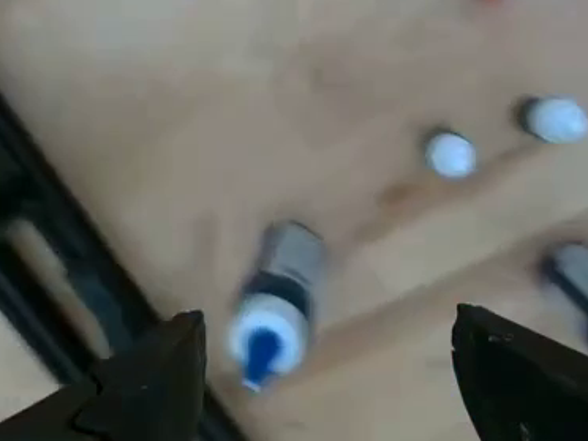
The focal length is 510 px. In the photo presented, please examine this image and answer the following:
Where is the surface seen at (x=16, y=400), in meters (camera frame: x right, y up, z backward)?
(-0.196, -0.127, -0.349)

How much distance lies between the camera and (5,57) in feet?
0.892

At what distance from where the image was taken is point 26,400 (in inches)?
13.69

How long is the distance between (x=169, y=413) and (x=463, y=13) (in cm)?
22.8

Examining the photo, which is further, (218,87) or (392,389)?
(392,389)

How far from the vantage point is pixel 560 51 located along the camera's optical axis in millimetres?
242

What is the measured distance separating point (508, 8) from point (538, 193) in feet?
0.303

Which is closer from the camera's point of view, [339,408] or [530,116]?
[530,116]

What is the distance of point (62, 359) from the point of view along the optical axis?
292mm

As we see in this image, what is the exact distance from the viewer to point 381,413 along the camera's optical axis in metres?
0.327

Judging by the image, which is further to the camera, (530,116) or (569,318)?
(569,318)

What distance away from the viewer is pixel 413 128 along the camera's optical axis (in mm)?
262

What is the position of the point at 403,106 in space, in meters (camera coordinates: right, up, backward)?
(0.055, 0.057, -0.259)

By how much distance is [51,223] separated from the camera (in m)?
0.265

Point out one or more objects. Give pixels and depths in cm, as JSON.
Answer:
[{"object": "blue-topped bottle", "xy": [274, 304], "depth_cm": 21.3}]

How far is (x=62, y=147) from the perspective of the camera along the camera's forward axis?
0.939 ft

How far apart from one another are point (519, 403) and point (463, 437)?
10.97 inches

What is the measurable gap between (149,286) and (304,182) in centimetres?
11.7
